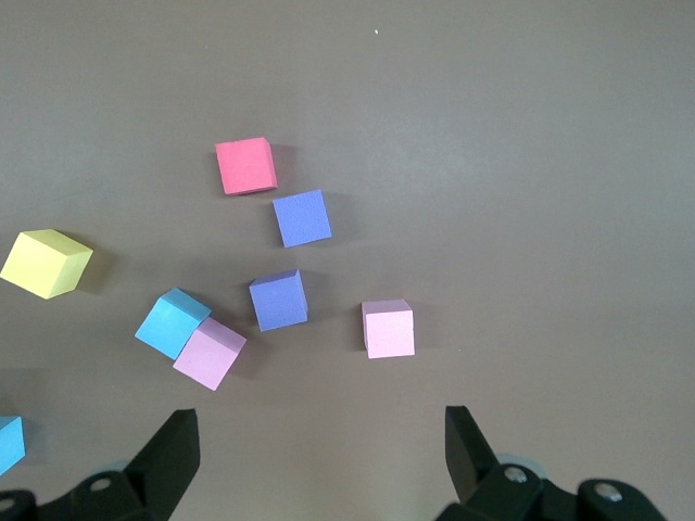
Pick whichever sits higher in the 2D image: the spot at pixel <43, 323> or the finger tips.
The spot at pixel <43, 323>.
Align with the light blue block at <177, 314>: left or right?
Left.
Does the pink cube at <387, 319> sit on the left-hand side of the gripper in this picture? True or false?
False.
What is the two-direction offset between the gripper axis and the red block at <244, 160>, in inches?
Left: 4.4in, up: 5.6in.
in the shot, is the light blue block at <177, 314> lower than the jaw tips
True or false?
False.
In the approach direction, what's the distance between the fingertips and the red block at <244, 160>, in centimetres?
36.0cm.
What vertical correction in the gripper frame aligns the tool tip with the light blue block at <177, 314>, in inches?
Down: 1.9in.
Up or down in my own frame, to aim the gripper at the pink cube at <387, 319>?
Down.
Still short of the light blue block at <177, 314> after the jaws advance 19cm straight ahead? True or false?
True.
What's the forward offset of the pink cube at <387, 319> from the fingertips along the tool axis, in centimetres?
37.0cm.
